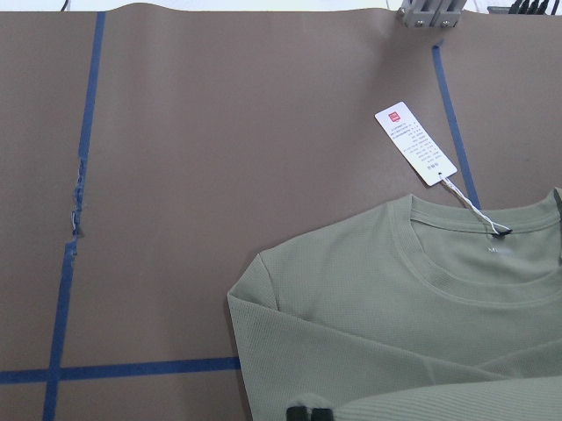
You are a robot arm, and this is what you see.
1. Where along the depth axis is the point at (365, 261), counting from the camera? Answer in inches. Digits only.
15.3
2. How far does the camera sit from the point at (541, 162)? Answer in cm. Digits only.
44.5
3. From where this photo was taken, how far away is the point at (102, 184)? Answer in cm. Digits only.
40.3
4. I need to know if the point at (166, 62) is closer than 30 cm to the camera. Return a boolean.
False
